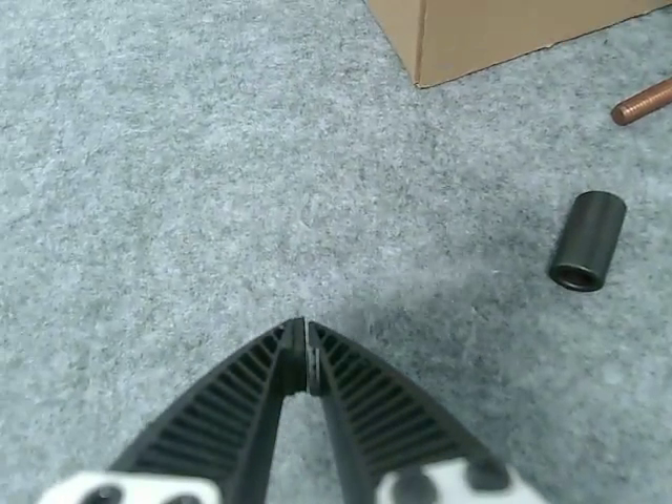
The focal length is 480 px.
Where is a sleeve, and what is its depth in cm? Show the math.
Pixel: (588, 239)
Endpoints: (571, 289), (604, 191)
Apparent span = √((604 − 571)² + (289 − 191)²) = 103 px
Physical span ≈ 3.5 cm
Depth = focal length × physical span ÷ apparent span = 480 × 3.5 ÷ 103 = 16.3 cm
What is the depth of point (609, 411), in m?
0.147
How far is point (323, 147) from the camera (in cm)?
18.9
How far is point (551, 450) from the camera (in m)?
0.144
